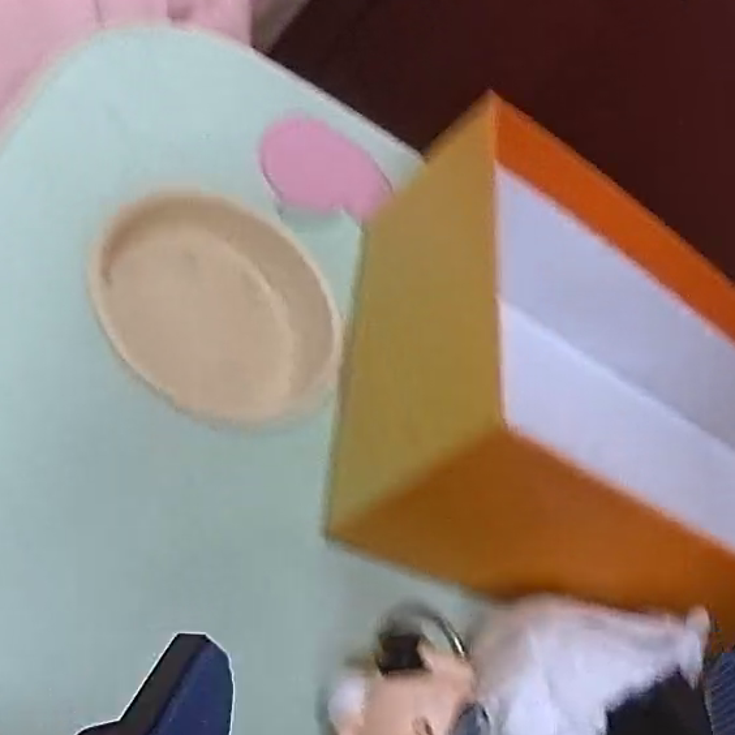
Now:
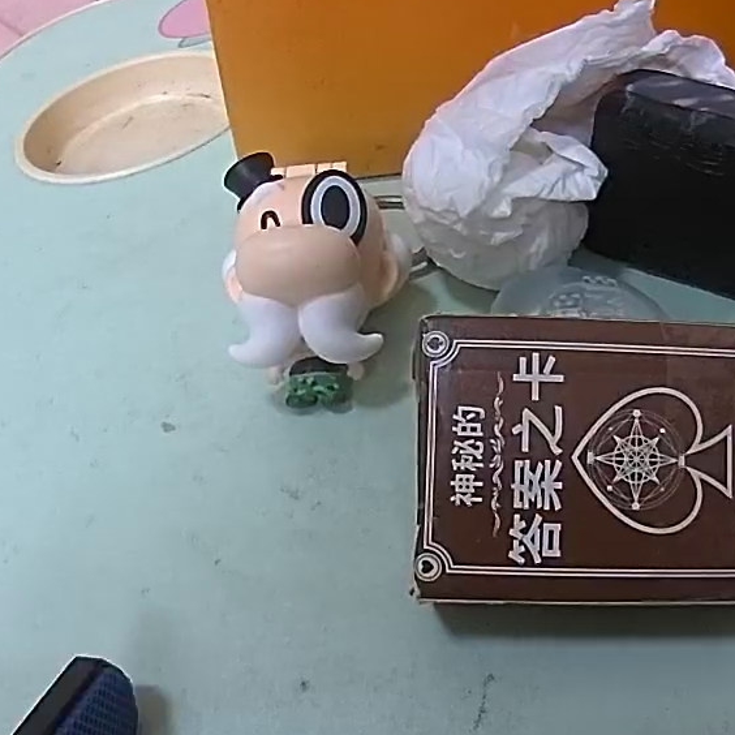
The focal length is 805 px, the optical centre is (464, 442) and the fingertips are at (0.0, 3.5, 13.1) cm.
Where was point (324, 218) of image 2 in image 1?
out of view
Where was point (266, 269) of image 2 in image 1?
out of view
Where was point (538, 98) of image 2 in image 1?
[616, 690]
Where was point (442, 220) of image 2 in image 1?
out of view
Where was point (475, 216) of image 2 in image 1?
out of view
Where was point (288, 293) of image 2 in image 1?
out of view
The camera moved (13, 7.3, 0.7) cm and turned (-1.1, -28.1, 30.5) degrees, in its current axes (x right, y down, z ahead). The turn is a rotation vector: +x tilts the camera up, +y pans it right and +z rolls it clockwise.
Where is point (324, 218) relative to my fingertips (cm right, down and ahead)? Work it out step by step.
Same point in image 1: out of view, so can't triangulate
Depth ~ 13.2 cm
Right of the camera ~ -2.4 cm
Down from the camera ~ -3.8 cm
From the fingertips = (right, down, depth) - fingertips = (-2.4, -3.8, 13.2) - (0.0, 3.5, 13.1) = (-2.4, -7.3, 0.1) cm
Would closing now pinch that exact spot? no
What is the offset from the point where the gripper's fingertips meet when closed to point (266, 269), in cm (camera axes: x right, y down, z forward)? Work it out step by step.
Same point in image 1: out of view, so can't triangulate
Depth ~ 12.9 cm
Right of the camera ~ -3.3 cm
Down from the camera ~ -2.9 cm
From the fingertips = (right, down, depth) - fingertips = (-3.3, -2.9, 12.9) - (0.0, 3.5, 13.1) = (-3.3, -6.4, -0.2) cm
Would closing now pinch that exact spot? no
